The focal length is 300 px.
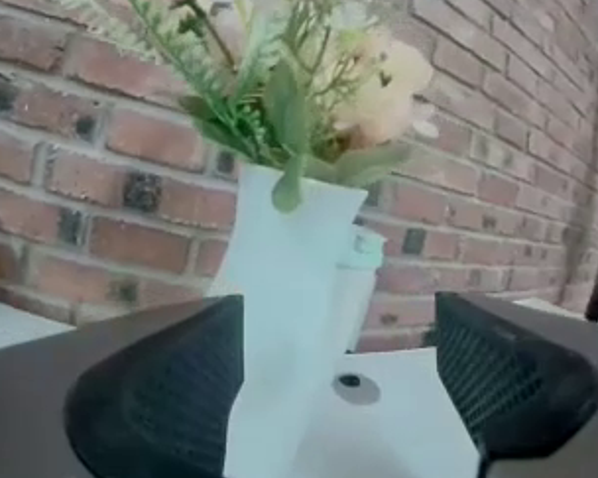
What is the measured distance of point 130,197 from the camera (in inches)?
11.87

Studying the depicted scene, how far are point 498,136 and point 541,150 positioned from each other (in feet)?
0.56

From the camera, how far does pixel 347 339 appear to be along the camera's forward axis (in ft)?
1.07

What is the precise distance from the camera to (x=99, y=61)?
0.802 feet

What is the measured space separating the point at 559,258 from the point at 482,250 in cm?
37.1

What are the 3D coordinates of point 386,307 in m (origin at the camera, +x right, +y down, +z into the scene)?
(0.132, 0.110, 0.457)

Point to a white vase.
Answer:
[284, 296]

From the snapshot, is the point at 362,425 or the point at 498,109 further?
the point at 498,109

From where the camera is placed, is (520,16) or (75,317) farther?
(520,16)

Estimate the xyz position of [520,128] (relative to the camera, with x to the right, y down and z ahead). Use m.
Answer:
(0.430, -0.193, 0.455)

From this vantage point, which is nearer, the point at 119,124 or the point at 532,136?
the point at 119,124

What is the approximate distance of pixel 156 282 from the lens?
0.34m

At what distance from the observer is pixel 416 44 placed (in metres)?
0.34

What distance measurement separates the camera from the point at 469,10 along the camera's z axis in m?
0.35

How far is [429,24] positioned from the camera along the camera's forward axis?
335 mm

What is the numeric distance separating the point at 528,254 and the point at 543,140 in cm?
25.8

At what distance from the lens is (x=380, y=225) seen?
16.05 inches

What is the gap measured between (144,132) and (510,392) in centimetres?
34.0
